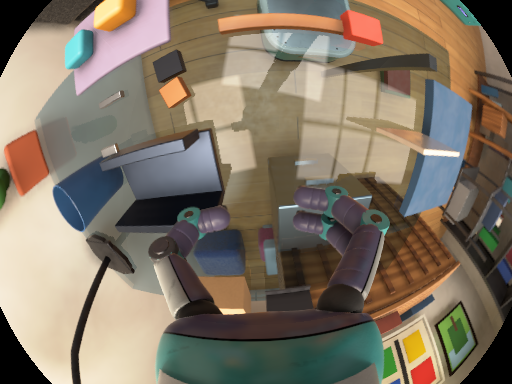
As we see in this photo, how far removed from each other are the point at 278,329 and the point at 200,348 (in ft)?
0.064

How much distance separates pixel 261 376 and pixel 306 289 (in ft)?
1.881

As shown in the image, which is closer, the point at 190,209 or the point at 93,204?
the point at 190,209

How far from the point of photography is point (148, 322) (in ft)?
1.867

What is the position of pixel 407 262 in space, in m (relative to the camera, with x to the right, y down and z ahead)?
(0.657, 0.306, 0.477)

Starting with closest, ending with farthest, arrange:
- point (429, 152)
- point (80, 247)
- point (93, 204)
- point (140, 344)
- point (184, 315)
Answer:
1. point (184, 315)
2. point (429, 152)
3. point (93, 204)
4. point (80, 247)
5. point (140, 344)

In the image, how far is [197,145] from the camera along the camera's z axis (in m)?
0.221

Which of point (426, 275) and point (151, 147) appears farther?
point (426, 275)

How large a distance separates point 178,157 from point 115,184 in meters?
0.148

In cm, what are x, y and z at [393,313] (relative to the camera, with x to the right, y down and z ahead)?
(49.4, 43.7, 34.7)

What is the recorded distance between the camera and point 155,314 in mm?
649

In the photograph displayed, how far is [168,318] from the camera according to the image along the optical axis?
0.746 meters

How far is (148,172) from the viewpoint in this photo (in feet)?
0.785

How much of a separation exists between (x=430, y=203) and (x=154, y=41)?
677 mm

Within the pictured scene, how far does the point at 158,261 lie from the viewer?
0.066 m

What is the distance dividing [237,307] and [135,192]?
34.7 cm

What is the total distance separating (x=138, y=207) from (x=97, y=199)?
7.7cm

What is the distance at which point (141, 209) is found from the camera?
235 mm

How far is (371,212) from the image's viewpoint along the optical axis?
67 mm

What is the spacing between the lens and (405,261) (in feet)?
1.590

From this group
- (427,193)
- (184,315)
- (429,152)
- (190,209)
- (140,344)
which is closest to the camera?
(184,315)

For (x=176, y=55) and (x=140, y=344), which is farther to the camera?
(x=140, y=344)

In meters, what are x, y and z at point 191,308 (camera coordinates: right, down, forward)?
(-0.023, 0.042, 0.047)
